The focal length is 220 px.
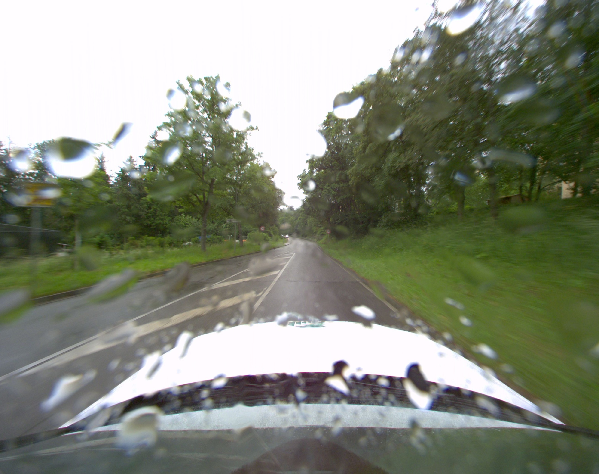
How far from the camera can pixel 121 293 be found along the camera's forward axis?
786 centimetres

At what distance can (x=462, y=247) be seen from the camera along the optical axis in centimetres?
817

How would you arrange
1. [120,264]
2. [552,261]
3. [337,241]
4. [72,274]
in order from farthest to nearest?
[337,241], [120,264], [72,274], [552,261]

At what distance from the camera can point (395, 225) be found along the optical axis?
704 inches

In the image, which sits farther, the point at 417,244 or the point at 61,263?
the point at 417,244

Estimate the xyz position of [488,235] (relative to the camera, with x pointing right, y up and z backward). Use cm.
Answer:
(641, -1, -777)

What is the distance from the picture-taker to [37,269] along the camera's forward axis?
298 inches

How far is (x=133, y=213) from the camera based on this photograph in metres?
46.5

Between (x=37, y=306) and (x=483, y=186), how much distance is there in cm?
3489

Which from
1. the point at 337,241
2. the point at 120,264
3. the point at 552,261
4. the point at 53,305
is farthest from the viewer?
the point at 337,241

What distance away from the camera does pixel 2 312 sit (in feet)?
15.8

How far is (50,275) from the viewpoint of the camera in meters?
6.58

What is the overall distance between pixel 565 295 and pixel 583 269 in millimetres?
1052

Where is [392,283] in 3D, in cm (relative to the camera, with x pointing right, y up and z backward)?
(246, -131, -620)

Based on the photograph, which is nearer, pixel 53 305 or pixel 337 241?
pixel 53 305

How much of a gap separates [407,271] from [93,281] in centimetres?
1063

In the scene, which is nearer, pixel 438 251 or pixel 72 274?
pixel 72 274

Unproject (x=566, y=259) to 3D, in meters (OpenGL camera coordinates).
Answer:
(5.81, -0.52, -4.95)

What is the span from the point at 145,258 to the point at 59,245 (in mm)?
3911

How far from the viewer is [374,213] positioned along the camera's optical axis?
3013 cm

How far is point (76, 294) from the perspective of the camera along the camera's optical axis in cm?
636

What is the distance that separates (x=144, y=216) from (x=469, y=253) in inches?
2238

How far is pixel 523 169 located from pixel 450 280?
78.5 ft
